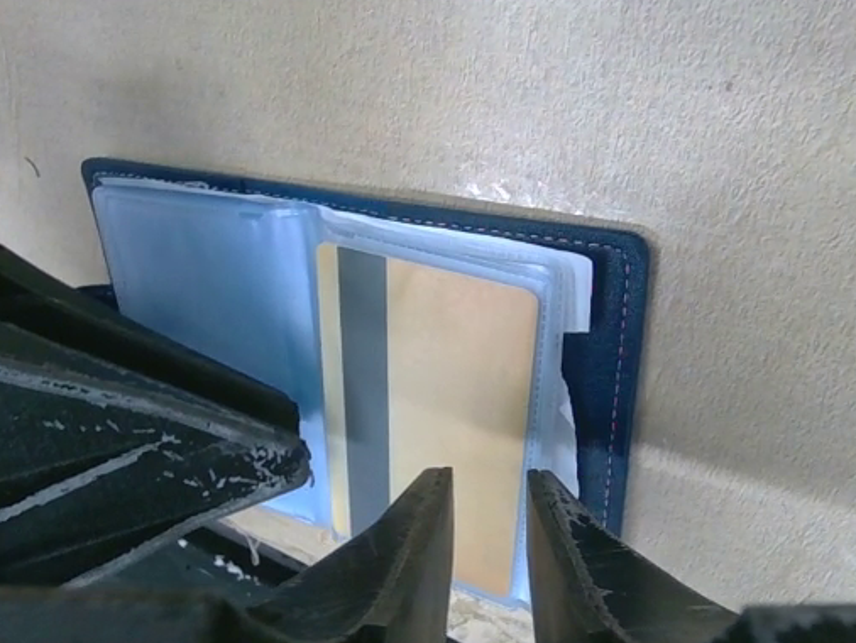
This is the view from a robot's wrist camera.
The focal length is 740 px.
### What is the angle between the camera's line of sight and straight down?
40°

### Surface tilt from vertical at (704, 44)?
90°

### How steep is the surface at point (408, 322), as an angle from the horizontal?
5°

